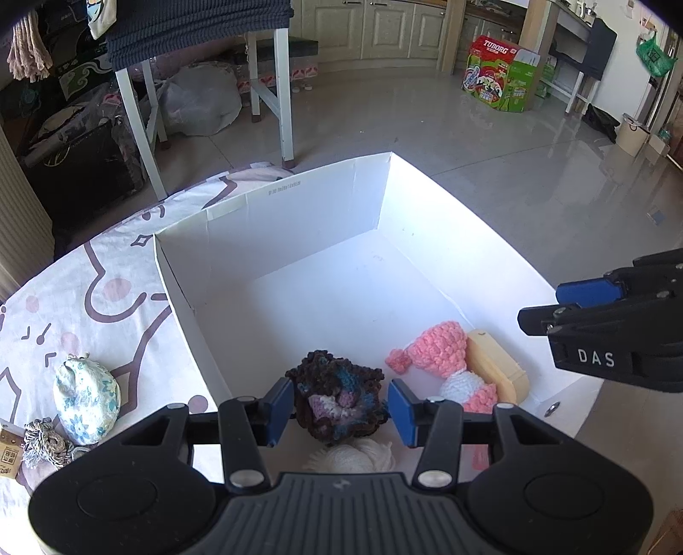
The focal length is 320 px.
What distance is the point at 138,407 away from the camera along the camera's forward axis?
0.266 meters

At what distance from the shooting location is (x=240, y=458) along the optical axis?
0.222ft

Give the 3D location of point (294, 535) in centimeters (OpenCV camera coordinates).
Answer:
(-0.8, 3.9, 4.5)

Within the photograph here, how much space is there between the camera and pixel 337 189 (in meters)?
0.323

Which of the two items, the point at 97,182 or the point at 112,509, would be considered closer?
the point at 112,509

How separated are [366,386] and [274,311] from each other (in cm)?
14.6

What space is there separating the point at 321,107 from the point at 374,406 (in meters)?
1.132

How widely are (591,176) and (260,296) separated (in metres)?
1.437

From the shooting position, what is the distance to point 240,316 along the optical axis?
1.069 ft

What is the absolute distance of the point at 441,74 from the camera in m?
1.443

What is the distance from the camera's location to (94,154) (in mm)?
544

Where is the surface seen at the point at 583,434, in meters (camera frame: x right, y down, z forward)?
(0.445, 0.225, 0.424)

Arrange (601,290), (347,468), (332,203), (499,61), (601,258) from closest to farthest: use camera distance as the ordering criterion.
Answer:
(601,290) < (347,468) < (332,203) < (601,258) < (499,61)

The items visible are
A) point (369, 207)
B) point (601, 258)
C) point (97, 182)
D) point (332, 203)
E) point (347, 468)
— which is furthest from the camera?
point (601, 258)

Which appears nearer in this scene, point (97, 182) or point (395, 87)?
point (97, 182)

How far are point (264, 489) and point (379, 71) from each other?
6.055ft

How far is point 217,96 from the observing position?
80.8 cm

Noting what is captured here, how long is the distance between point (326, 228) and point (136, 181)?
68.5 centimetres

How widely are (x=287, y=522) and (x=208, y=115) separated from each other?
111.4 cm

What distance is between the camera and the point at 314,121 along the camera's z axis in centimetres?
93.0

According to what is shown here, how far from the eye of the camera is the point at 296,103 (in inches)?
40.17

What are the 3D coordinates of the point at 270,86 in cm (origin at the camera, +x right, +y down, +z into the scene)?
(-27.5, -88.4, 100.1)

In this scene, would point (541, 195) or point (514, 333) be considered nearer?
point (514, 333)
